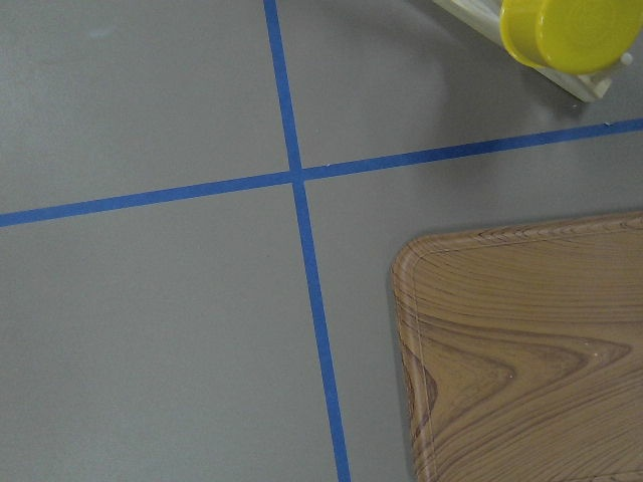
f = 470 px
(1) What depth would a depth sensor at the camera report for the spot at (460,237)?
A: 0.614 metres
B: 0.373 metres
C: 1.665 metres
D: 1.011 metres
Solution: B: 0.373 metres
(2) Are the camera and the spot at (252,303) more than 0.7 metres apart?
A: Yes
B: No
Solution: B: No
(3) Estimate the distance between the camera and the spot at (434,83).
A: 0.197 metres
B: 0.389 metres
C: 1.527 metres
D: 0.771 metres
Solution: B: 0.389 metres
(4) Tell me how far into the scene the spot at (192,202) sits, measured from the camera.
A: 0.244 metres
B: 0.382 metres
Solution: B: 0.382 metres
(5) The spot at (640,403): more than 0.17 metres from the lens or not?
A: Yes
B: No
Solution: A: Yes
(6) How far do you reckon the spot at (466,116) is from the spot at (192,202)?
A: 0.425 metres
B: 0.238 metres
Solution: B: 0.238 metres
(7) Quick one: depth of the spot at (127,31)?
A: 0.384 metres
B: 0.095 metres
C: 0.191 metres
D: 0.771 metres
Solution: A: 0.384 metres
